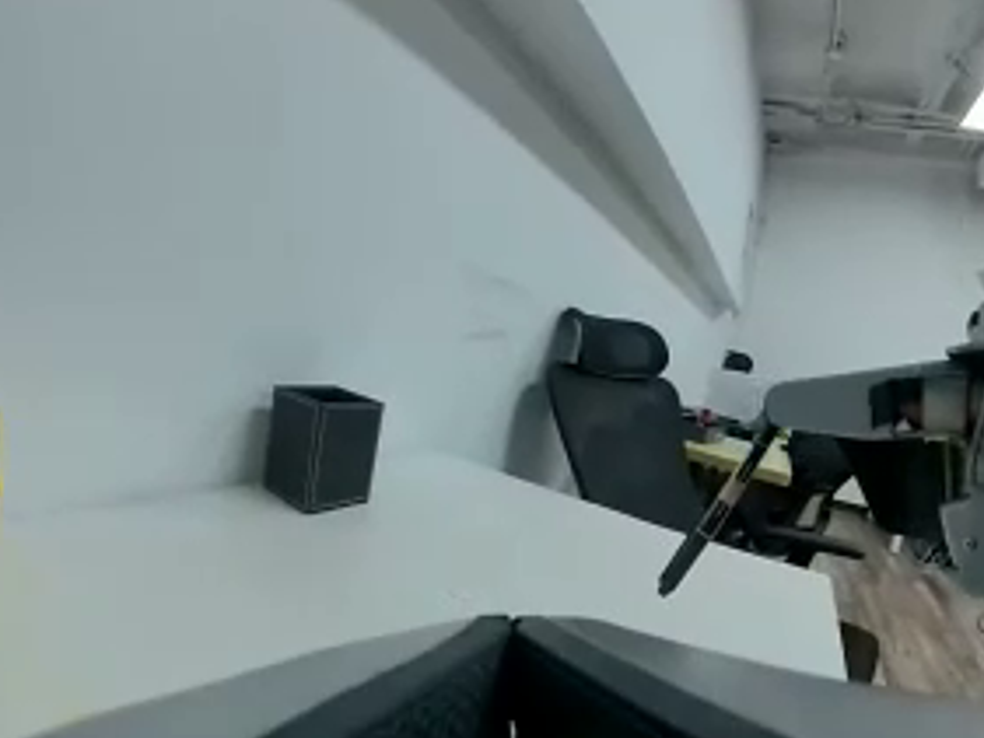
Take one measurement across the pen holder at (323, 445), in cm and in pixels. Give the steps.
True size ≈ 12.4 cm
Edge pixels: (264, 441), (375, 457)
Apparent size = sqrt((375 - 264)^2 + (457 - 441)^2) = 112 px
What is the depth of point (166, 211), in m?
0.412
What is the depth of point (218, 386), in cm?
49.8
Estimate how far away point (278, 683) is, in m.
0.075
